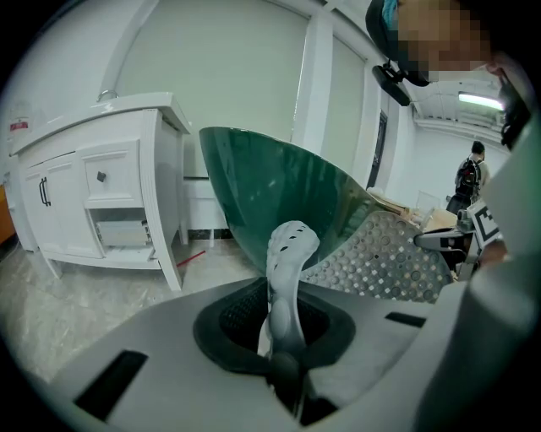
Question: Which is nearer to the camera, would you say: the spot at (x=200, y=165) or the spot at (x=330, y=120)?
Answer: the spot at (x=200, y=165)

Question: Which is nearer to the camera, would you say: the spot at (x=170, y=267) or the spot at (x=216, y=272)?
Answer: the spot at (x=170, y=267)

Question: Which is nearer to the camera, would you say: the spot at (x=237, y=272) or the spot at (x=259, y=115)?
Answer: the spot at (x=237, y=272)

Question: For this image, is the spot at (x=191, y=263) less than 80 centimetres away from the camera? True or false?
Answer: true

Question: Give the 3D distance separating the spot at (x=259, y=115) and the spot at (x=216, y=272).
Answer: 119.3 centimetres

